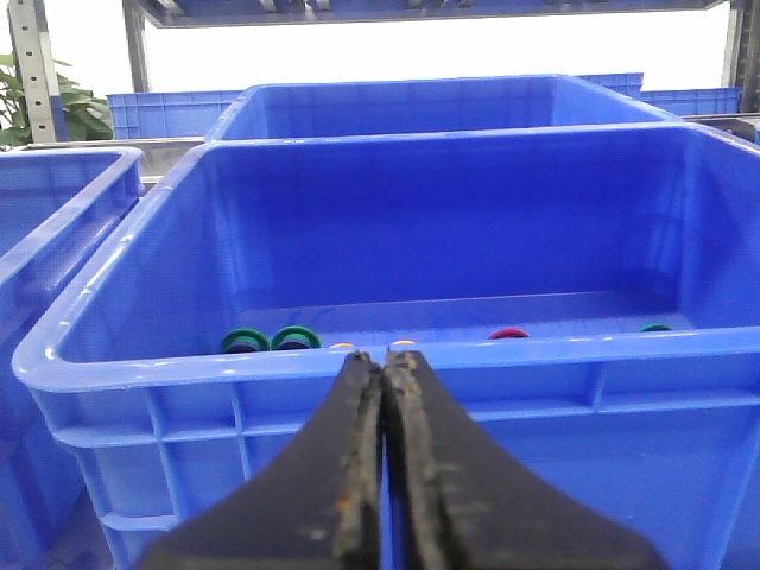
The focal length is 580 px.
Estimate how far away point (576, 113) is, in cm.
72.4
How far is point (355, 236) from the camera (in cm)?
51.5
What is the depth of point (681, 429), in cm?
23.3
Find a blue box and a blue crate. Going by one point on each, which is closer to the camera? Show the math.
Blue box: pixel (578, 236), depth ≈ 53.1 cm
Blue crate: pixel (325, 109), depth ≈ 77.0 cm
Compare the depths: 53.1 < 77.0
Closer: blue box
